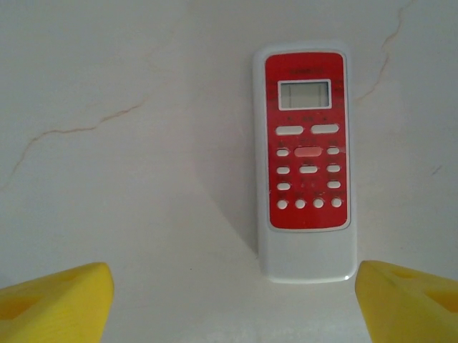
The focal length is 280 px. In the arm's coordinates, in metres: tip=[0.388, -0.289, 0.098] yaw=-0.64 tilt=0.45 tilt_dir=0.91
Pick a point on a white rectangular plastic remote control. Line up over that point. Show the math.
White rectangular plastic remote control: at (305, 193)
Going straight down, the gripper lands at: (233, 229)
Offset right in the image ≈ 0.039 m
Offset up in the image ≈ 0.021 m
Image right, in the arm's axes = (cos(yaw), sin(yaw)) = (cos(-0.64), sin(-0.64)) = (0.802, -0.597)
Image up, in the arm's axes = (-sin(yaw), cos(yaw)) = (0.597, 0.802)
Move = offset right × image right + offset up × image up = 0.039 × (0.802, -0.597) + 0.021 × (0.597, 0.802) = (0.044, -0.006) m
Target = tip + move = (0.388, -0.289) + (0.044, -0.006) = (0.432, -0.295) m
Length of the move = √(0.044² + (-0.006)²) = 0.044 m
Lined up before the move (within 0.02 m)? 0.044 ≥ 0.02, so no
